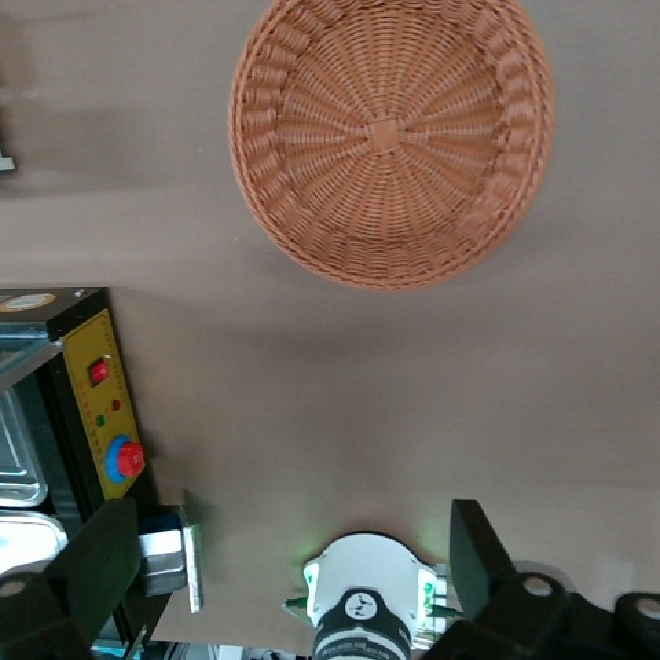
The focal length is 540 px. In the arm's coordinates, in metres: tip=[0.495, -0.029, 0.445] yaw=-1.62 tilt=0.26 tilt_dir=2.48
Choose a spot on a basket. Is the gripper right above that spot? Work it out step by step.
Basket: at (389, 136)
Where the gripper would land: (384, 236)
Error right in the image: about 0.003 m
Error up in the image: about 0.099 m
Image right, in the arm's axes = (cos(yaw), sin(yaw)) = (cos(-1.62), sin(-1.62)) = (-0.049, -0.999)
Image up, in the arm's axes = (-sin(yaw), cos(yaw)) = (0.999, -0.049)
Move = error right * image right + error up * image up = 0.003 * (-0.049, -0.999) + 0.099 * (0.999, -0.049) = (0.099, -0.008) m
New position = tip + move = (0.495, -0.029) + (0.099, -0.008) = (0.594, -0.037) m
Length of the move = sqrt(0.099^2 + (-0.008)^2) = 0.099 m
Lined up (within 0.02 m)? 0.099 >= 0.02, so no
